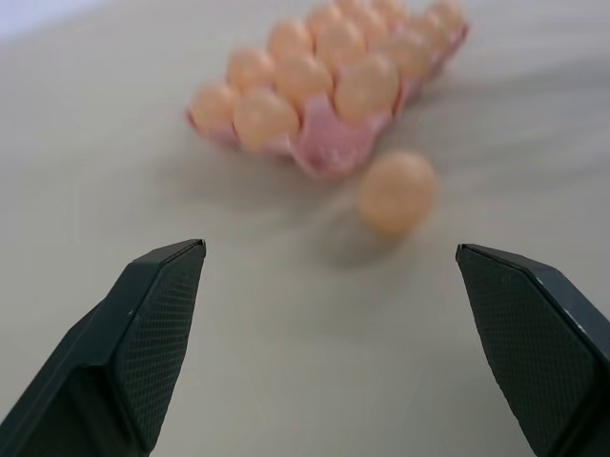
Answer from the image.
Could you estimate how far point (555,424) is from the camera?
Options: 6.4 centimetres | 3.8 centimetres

6.4 centimetres

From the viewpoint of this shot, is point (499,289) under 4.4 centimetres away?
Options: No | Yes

No

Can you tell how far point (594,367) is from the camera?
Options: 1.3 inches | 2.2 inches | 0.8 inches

2.2 inches

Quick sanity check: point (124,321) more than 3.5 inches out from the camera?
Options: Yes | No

No

